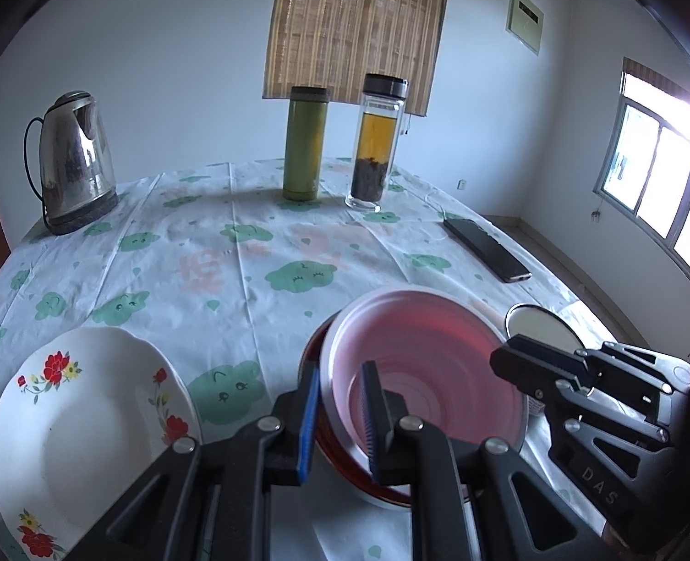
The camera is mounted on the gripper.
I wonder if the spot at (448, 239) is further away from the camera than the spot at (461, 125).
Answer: No.
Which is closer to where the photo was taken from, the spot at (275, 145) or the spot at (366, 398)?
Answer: The closer one is the spot at (366, 398).
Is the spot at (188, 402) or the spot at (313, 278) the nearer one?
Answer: The spot at (188, 402) is closest.
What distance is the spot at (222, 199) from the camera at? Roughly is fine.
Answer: I'd say 405mm.
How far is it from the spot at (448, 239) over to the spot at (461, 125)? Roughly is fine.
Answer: I get 2105mm.
